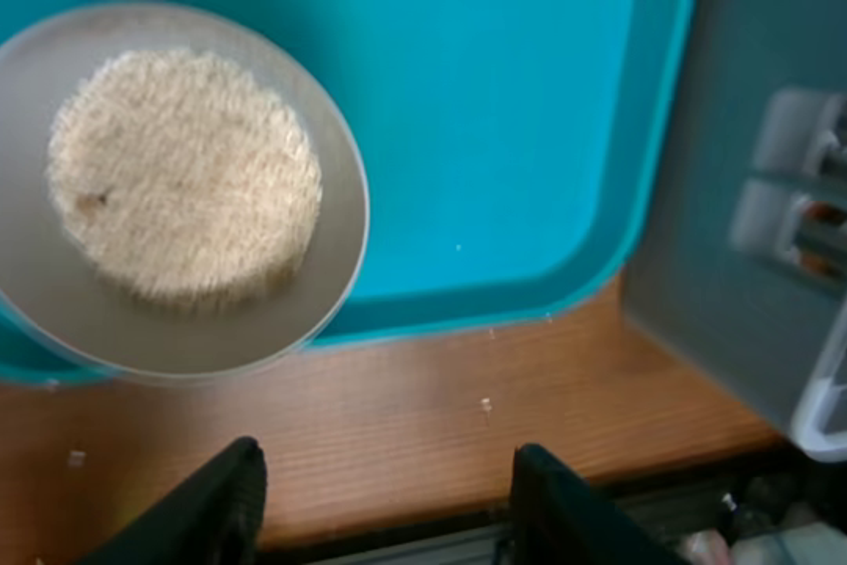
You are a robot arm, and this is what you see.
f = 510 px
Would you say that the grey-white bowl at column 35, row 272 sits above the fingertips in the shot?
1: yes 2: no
1
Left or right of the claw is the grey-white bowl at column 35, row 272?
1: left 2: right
1
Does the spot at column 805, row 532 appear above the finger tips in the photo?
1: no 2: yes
1
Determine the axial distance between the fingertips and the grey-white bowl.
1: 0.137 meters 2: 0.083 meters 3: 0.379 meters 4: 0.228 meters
2
